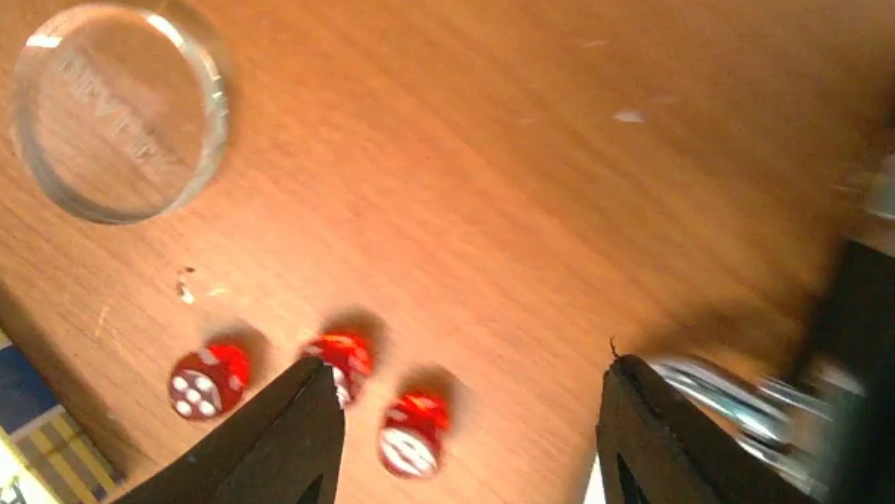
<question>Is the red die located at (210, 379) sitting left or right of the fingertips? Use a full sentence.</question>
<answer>To bring the tool in line with the red die located at (210, 379), nudge it left.</answer>
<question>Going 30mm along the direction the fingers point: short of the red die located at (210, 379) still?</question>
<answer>Yes</answer>
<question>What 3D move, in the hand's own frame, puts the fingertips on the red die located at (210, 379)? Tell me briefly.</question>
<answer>Shift 70mm left, 44mm down and 44mm forward.</answer>
